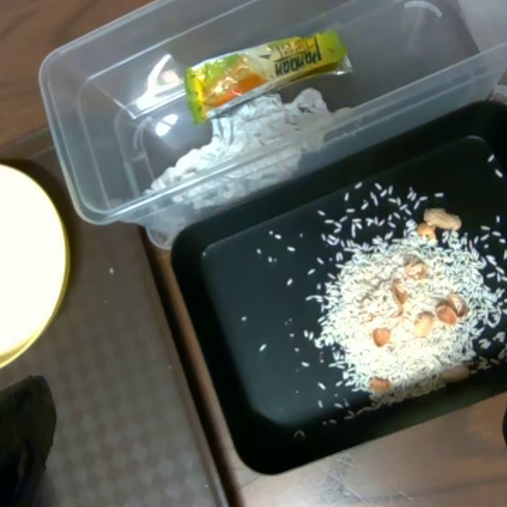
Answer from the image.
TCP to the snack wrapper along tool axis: 32 cm
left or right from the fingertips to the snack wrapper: left
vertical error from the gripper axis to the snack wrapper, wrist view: up: 5 cm
